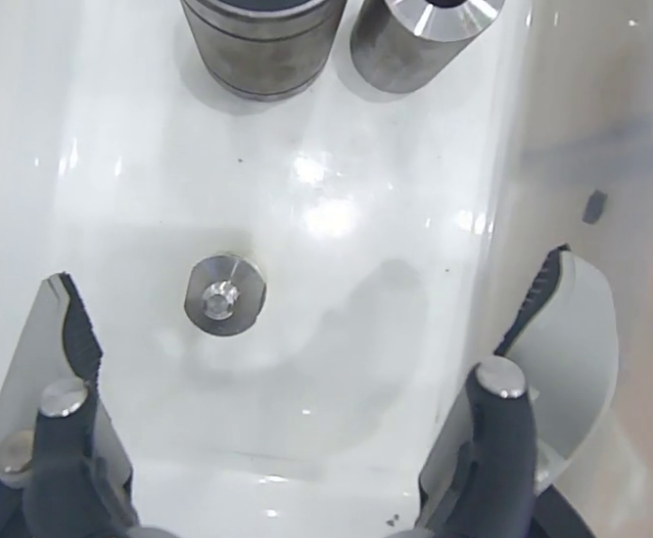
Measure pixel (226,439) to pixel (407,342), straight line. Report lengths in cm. roughly 8.3 centimetres
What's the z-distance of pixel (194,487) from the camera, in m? roughly 0.188 metres
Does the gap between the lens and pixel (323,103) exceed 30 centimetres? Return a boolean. false
